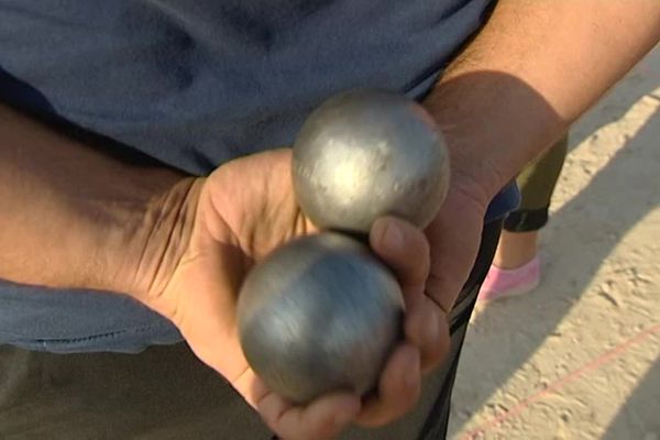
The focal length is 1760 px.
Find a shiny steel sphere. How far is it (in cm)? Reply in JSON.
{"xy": [319, 318], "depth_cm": 77.8}
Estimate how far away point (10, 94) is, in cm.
85.6
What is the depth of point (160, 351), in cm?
91.6
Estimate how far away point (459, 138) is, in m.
0.884
